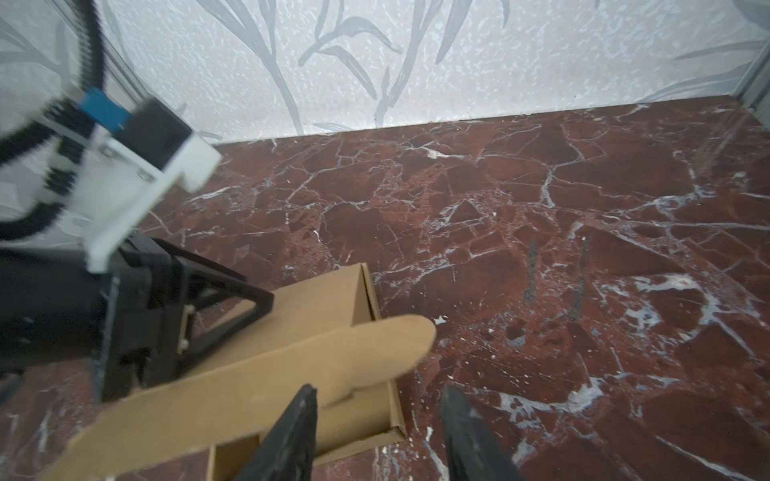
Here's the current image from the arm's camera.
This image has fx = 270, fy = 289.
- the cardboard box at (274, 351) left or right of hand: left
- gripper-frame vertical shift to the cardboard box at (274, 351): 2.9 cm down
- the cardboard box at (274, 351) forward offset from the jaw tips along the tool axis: 4.5 cm
